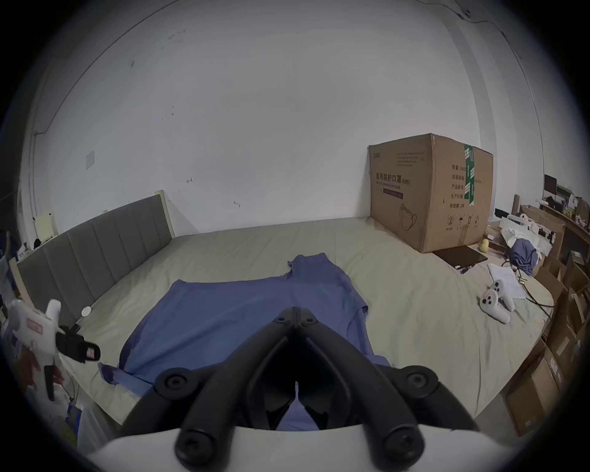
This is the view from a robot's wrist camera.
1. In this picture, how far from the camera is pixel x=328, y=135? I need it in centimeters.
97.8 cm.
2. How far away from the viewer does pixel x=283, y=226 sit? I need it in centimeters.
109.9 cm.
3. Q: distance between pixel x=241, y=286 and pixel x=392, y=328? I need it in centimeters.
44.9 cm.
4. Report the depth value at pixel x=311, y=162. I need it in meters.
1.045 m.
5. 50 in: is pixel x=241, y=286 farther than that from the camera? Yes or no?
No.
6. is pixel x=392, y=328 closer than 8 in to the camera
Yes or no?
No.
